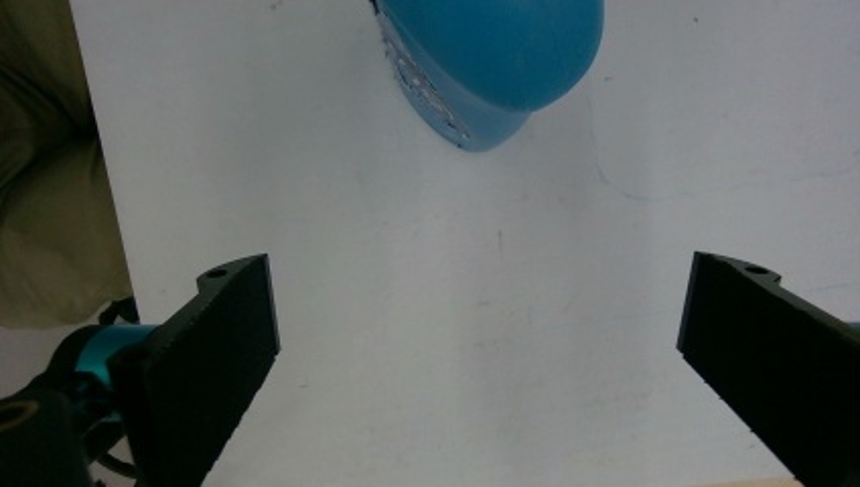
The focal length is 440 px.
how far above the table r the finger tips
approx. 16.2cm
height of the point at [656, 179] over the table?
approx. 0.0cm
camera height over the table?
approx. 27.3cm
